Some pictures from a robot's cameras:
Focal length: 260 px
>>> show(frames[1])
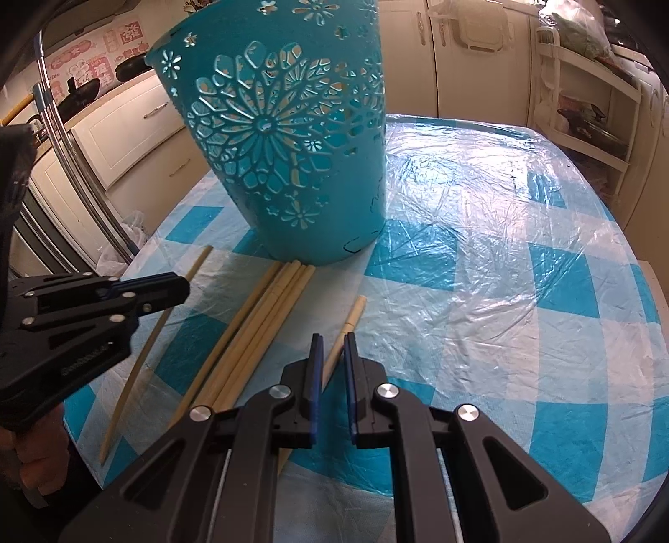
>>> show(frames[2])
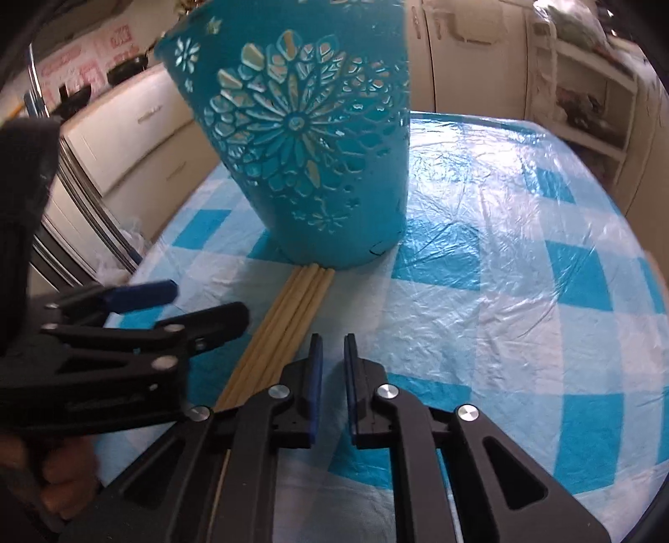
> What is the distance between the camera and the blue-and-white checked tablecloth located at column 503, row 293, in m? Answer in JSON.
{"result_m": 0.128}
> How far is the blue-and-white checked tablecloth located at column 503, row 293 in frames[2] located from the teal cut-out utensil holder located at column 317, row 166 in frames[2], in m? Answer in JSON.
{"result_m": 0.122}
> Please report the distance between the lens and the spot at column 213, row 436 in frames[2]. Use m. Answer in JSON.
{"result_m": 0.060}
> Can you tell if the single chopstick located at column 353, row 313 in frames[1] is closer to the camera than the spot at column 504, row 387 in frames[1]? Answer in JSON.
{"result": false}
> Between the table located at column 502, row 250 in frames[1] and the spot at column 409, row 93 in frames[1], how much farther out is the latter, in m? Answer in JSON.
{"result_m": 0.617}
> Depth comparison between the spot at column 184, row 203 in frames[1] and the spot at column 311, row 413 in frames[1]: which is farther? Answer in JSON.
{"result": "spot at column 184, row 203 in frames[1]"}
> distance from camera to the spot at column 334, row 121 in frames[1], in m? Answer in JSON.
{"result_m": 0.096}
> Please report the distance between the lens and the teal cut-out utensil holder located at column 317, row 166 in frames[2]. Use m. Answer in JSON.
{"result_m": 0.101}
